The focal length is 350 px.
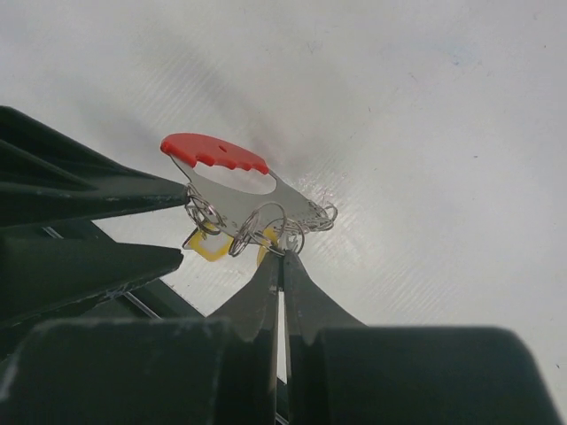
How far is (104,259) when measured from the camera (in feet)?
0.481

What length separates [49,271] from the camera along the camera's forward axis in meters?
0.133

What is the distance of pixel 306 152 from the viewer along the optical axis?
28.6 cm

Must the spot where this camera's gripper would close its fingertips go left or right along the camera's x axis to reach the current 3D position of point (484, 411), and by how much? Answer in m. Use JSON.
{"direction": "right", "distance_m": 0.018}

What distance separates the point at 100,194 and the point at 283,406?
94mm

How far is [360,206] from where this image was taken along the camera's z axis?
0.294m

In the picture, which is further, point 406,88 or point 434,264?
point 434,264

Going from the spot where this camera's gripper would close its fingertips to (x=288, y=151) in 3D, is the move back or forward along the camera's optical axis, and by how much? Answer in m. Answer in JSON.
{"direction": "forward", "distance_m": 0.136}

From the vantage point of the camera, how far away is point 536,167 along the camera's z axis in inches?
11.52

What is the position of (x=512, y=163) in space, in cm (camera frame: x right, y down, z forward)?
(19.4, -4.6, 29.1)

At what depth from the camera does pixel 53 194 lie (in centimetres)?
11.0

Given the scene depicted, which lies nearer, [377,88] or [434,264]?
[377,88]

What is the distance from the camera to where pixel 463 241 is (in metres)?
0.300

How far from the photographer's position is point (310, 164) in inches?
11.32

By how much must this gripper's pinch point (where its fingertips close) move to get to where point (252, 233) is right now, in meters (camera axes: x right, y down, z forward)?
(-0.014, -0.010, 0.011)

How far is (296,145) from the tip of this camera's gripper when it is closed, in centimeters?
15.6

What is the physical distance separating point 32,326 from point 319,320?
0.361 ft

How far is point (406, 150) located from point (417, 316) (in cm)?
14.8

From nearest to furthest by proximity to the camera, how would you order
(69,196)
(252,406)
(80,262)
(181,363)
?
(181,363), (252,406), (69,196), (80,262)

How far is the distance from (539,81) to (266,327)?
33.1 centimetres

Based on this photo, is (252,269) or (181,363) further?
(252,269)

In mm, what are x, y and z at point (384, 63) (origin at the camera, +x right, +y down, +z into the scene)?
(80, -124, 277)

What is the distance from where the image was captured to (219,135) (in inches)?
11.12

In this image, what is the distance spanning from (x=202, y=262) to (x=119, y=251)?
0.481 ft

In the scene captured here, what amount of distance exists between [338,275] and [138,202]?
20.7cm

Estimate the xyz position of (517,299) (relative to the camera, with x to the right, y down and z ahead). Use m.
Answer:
(0.211, 0.075, 0.309)

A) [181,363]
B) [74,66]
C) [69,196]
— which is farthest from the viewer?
[74,66]
